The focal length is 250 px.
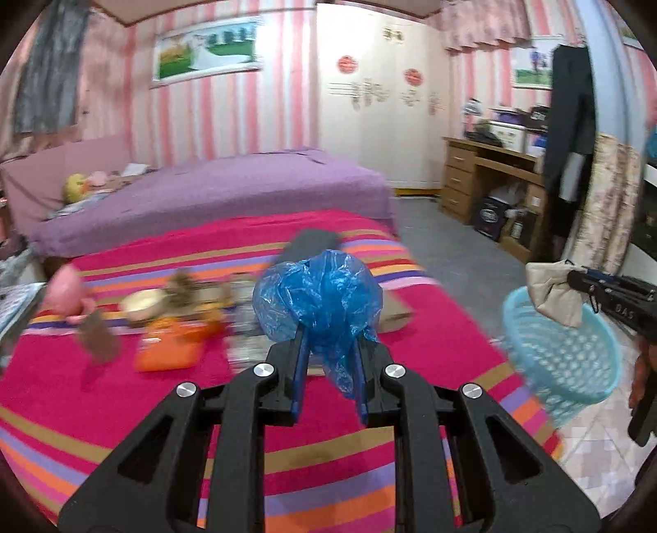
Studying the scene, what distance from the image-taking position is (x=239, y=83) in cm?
218.9

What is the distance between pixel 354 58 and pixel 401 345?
2.620m

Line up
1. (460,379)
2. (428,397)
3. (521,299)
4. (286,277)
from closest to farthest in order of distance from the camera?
1. (428,397)
2. (286,277)
3. (460,379)
4. (521,299)

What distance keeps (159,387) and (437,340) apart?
0.289 meters

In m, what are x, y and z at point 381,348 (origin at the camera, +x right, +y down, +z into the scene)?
(0.019, 0.032, 0.088)

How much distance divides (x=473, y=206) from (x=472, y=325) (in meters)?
2.031

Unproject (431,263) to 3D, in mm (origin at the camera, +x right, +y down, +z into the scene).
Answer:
(606, 17, 1410)

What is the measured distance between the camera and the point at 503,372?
0.644 ft

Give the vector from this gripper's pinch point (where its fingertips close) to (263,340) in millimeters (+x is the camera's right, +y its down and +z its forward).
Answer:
(-60, 39, 92)

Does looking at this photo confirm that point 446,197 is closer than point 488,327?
No

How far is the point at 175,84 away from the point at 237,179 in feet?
7.192

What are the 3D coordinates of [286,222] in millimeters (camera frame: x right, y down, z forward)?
(-84, -76, 494)

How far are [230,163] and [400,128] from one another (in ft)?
5.735

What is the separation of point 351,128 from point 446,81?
4.569ft

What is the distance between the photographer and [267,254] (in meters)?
0.405

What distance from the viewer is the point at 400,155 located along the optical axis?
2466 millimetres

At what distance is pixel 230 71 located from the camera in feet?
6.811

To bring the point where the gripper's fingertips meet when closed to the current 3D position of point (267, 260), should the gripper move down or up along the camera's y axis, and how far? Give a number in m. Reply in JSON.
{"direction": "up", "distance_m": 0.035}

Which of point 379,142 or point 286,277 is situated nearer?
point 286,277

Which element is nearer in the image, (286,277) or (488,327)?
(286,277)

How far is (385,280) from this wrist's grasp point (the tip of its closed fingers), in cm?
22.6

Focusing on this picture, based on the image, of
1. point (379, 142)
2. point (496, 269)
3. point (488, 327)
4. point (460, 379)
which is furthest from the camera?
point (379, 142)

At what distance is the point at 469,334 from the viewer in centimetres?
24.9

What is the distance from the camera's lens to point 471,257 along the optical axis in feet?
4.823

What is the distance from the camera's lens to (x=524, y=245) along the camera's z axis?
1.394 metres

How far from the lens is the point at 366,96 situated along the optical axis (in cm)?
209.0

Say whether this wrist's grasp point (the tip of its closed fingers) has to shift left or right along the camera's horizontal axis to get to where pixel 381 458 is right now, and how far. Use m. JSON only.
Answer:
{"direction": "right", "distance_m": 0.040}
